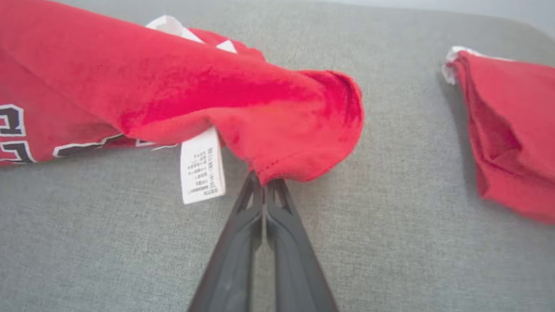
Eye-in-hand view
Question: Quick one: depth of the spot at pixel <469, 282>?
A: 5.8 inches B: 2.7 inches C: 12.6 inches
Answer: A: 5.8 inches

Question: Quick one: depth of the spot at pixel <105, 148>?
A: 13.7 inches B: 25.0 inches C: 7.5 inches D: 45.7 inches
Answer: C: 7.5 inches

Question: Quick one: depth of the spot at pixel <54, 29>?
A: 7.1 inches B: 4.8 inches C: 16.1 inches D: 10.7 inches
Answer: B: 4.8 inches

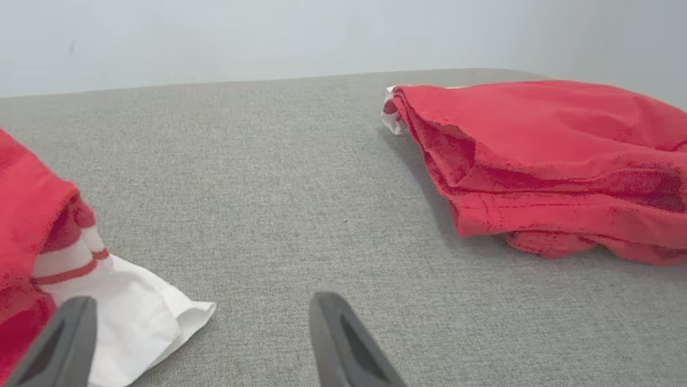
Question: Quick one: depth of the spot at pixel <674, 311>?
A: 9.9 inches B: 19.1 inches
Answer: A: 9.9 inches

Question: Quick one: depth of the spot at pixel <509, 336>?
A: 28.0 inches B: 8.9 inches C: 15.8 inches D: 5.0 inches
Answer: B: 8.9 inches

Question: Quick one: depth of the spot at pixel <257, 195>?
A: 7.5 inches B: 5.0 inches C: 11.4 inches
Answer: C: 11.4 inches

